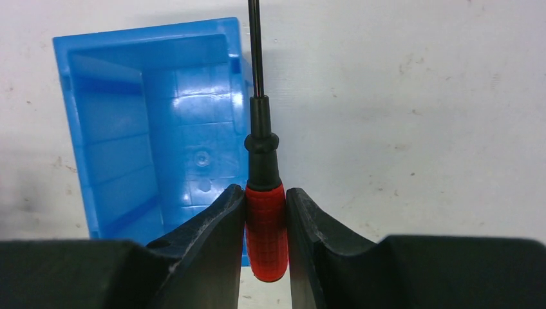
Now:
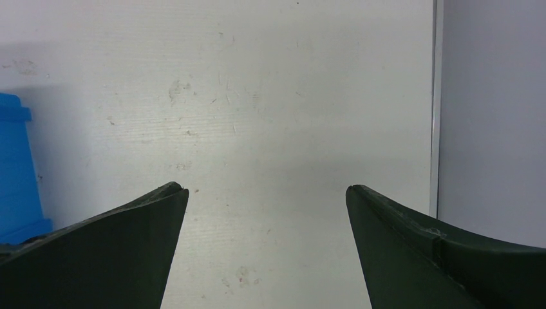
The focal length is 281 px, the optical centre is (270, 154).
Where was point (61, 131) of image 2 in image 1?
[281, 100]
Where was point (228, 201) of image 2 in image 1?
[442, 189]
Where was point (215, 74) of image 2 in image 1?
[454, 48]
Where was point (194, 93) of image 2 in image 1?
[427, 69]
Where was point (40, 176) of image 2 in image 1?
hidden
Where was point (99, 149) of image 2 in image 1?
[317, 121]
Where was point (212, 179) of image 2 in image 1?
[430, 163]
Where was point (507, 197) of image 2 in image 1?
out of view
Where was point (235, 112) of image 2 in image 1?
[469, 93]
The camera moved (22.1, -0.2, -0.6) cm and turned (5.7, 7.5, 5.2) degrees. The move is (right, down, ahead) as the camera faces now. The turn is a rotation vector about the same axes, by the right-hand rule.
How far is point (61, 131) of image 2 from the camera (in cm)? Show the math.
Same point in image 1: (281, 100)
Lens distortion: small
Without the rotation = (281, 100) rotated by (-5.7, -7.5, -5.2) degrees = (241, 129)
Disparity in x = 241 − 61 = 180 px
Pixels from centre = 241 − 270 = -29 px
Depth = (focal length × move right − pixels from centre × move ahead) ÷ disparity = (281 × 22.1 − (-29) × (-0.6)) ÷ 180 = (6210.1 − 17.4) ÷ 180 = 6192.7 ÷ 180 = 34.4 cm
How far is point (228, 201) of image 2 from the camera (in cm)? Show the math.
Same point in image 1: (442, 189)
Lens distortion: small
Without the rotation = (442, 189) rotated by (-5.7, -7.5, -5.2) degrees = (400, 201)
Disparity in x = 400 − 228 = 172 px
Pixels from centre = 400 − 270 = 130 px
Depth = (focal length × move right − pixels from centre × move ahead) ÷ disparity = (281 × 22.1 − 130 × (-0.6)) ÷ 172 = (6210.1 − (-78)) ÷ 172 = 6288.1 ÷ 172 = 36.6 cm
